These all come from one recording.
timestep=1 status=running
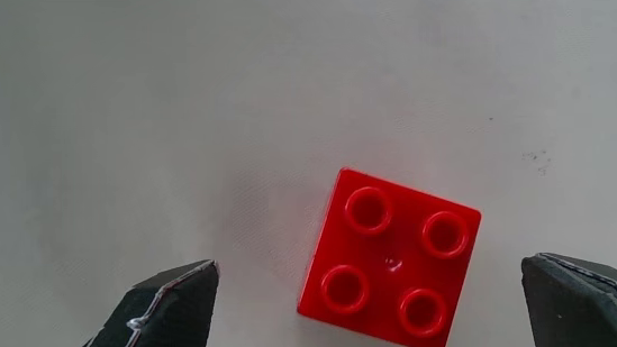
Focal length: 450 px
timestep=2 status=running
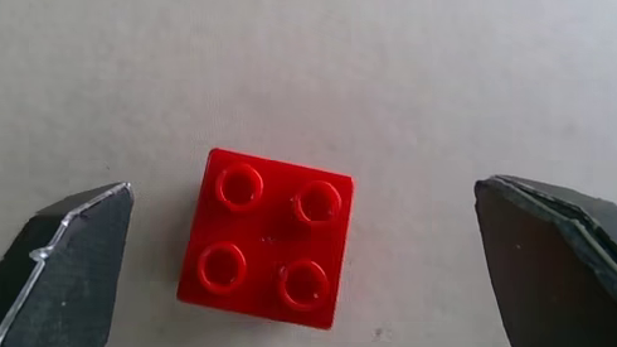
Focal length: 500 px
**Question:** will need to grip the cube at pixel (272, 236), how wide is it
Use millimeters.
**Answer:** 32 mm

